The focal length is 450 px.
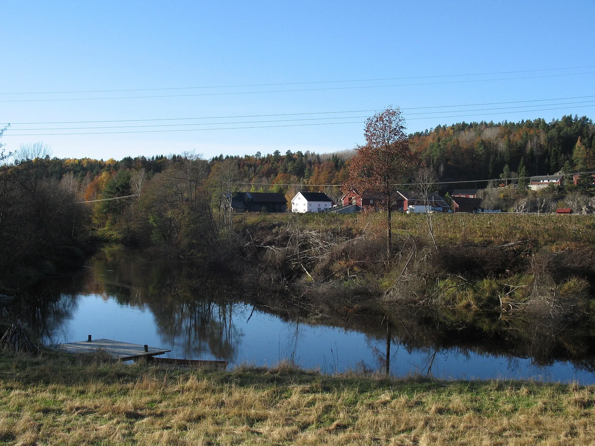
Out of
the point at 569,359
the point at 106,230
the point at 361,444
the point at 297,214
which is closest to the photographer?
the point at 361,444

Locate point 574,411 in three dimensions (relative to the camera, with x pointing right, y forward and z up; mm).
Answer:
(5019, 8062, -3413)

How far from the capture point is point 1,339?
12898 mm

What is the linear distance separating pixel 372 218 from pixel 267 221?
50.2ft

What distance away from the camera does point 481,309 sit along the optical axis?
22328mm

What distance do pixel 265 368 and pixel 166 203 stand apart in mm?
40520

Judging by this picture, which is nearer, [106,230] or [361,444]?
[361,444]

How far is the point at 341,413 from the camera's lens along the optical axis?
786cm

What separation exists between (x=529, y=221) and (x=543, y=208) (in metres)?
34.5

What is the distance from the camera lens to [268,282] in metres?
30.6

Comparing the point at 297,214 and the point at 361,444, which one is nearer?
the point at 361,444

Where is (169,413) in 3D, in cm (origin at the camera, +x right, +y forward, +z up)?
(-221, 771, -330)

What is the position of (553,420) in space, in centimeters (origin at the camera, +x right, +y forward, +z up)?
(435, 755, -335)

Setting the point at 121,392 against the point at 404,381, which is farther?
the point at 404,381

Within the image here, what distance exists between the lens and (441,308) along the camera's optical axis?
22984 millimetres

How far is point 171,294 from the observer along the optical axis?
28.3 meters

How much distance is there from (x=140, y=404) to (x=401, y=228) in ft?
89.0

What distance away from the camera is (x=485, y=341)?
18.1m

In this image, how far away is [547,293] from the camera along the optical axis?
20.4 m

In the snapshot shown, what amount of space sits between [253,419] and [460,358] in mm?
10623

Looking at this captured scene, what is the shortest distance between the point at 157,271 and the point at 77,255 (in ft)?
43.7

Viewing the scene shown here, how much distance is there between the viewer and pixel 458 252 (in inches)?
976

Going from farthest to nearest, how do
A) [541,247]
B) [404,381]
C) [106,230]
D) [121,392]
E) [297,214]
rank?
[106,230] > [297,214] > [541,247] > [404,381] > [121,392]
